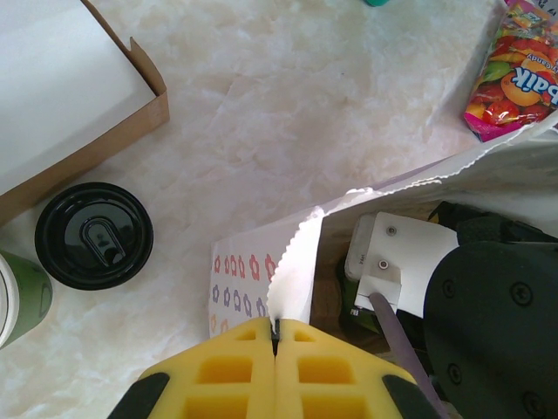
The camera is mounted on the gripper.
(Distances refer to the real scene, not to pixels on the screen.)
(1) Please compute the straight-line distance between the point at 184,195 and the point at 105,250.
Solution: about 90 mm
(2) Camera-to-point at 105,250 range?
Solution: about 299 mm
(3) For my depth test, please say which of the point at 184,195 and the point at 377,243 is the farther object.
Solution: the point at 184,195
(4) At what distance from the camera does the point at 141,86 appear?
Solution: about 325 mm
